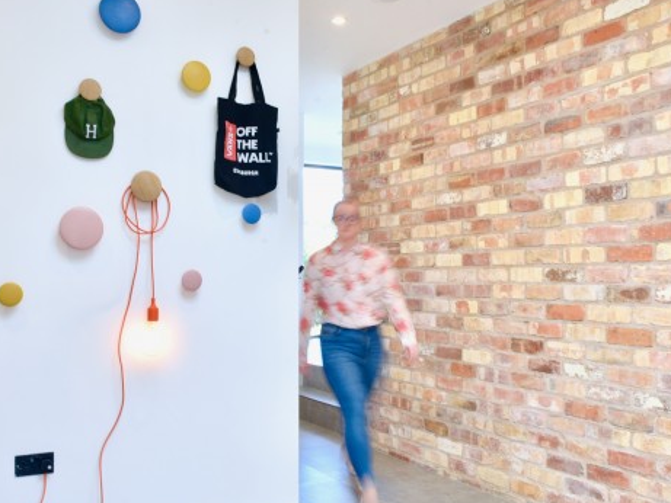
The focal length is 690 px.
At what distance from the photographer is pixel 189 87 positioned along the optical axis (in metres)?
2.50

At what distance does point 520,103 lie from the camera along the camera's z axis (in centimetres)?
315

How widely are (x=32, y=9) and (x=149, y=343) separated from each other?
120 cm

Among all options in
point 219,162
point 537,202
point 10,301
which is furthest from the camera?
point 537,202

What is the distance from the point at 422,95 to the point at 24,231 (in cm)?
224

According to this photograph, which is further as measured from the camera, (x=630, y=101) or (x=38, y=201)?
(x=630, y=101)

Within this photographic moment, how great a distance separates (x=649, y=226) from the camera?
8.55 feet

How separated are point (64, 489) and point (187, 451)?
0.43 meters

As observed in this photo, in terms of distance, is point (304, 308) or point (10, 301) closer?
point (10, 301)

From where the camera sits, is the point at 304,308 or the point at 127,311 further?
the point at 304,308

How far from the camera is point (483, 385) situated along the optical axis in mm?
3277

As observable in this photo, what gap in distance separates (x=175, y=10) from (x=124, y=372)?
1.32 meters

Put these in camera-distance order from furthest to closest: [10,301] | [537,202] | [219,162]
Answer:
[537,202] → [219,162] → [10,301]

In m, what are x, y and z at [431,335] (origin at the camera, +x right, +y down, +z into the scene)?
(0.49, 0.43, 3.59)

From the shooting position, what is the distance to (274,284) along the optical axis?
8.83 ft

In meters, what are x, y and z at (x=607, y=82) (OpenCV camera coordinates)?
(1.06, -0.66, 2.78)

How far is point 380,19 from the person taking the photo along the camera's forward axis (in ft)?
11.5

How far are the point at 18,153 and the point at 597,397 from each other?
2321 millimetres

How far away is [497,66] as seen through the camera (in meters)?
3.28

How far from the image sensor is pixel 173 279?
248cm

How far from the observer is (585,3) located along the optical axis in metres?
2.89

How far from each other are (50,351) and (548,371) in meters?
1.99

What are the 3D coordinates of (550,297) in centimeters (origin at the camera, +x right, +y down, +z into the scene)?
(91, 19, 298)
